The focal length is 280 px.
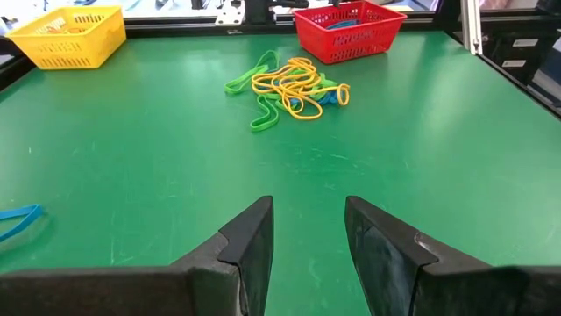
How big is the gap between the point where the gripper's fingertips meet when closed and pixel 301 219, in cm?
12.5

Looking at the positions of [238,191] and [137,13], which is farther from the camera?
[137,13]

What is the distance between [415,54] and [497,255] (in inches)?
14.47

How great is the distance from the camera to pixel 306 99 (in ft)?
1.149

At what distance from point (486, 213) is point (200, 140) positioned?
0.278m

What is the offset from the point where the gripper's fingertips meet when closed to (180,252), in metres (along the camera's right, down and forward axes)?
(-0.087, 0.049, 0.101)

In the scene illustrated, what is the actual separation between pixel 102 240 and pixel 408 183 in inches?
10.29

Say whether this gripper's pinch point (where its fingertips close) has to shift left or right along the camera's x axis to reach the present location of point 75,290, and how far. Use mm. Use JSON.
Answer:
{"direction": "left", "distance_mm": 36}

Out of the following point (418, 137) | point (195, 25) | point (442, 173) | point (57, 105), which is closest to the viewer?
point (442, 173)

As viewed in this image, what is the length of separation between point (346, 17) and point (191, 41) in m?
0.290

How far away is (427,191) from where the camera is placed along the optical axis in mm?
252

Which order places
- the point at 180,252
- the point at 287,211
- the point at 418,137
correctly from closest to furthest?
1. the point at 180,252
2. the point at 287,211
3. the point at 418,137

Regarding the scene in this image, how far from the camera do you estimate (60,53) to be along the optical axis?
417 mm

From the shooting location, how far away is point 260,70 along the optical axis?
1.320ft

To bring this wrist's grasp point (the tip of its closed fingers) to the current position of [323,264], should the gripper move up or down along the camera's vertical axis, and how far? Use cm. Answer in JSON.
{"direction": "down", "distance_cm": 5.5}

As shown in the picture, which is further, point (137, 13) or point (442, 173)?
point (137, 13)

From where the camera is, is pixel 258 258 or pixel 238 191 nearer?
pixel 258 258

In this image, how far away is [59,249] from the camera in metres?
0.213

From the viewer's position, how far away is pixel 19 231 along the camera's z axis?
220 mm

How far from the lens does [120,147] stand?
302 mm

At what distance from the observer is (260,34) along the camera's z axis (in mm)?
543

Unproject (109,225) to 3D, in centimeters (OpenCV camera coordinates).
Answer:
(-14.2, 5.3, 22.9)

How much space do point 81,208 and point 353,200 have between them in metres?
0.245

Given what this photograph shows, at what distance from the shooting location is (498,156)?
28.4 centimetres

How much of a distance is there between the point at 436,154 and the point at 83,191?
1.120 ft

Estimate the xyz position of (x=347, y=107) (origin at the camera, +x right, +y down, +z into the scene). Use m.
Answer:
(0.080, -0.066, 0.353)

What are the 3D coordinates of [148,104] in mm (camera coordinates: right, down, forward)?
(-173, -71, 363)
